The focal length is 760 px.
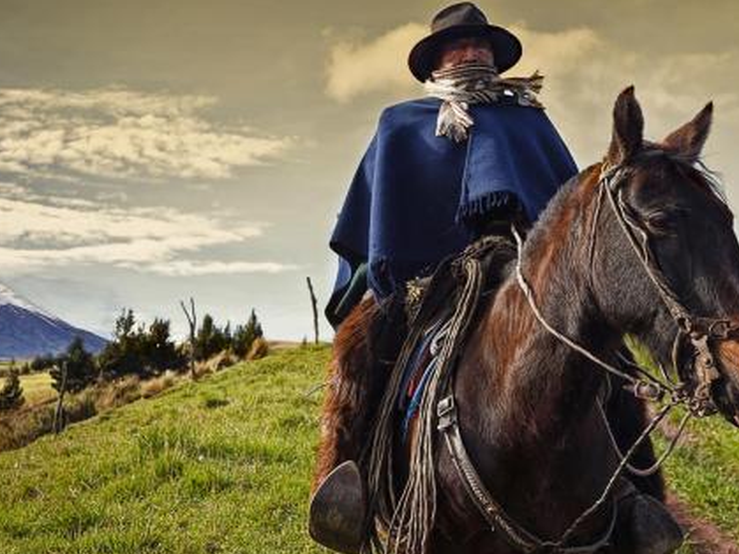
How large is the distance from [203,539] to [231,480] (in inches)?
65.2

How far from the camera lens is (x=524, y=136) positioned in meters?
3.80

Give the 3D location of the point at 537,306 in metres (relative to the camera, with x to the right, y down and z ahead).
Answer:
(0.63, 0.11, 2.93)

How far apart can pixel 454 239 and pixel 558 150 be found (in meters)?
0.69

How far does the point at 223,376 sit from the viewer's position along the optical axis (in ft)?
83.9

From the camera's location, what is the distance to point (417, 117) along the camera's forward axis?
4040 mm

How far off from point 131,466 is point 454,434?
8390 millimetres

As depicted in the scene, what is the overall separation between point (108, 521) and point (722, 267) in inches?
322

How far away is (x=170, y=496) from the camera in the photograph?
9.32 metres

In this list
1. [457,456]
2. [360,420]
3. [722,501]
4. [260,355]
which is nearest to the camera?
[457,456]

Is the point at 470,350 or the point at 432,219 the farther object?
the point at 432,219

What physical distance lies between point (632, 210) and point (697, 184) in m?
0.22

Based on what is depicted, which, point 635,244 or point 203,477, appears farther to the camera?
point 203,477

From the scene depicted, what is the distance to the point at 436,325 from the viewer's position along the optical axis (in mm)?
3571

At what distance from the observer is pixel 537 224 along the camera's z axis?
308 cm

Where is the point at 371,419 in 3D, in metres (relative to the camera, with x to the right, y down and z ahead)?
(0.01, 0.72, 3.82)

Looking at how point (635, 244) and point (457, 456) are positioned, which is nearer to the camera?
point (635, 244)

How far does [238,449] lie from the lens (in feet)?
35.3

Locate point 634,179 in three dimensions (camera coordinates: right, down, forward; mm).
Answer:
(869, -323, 2574)

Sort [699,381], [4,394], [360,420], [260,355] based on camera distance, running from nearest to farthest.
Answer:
[699,381] → [360,420] → [260,355] → [4,394]

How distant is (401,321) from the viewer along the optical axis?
395cm

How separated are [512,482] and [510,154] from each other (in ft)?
4.98

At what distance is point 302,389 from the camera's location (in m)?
17.1
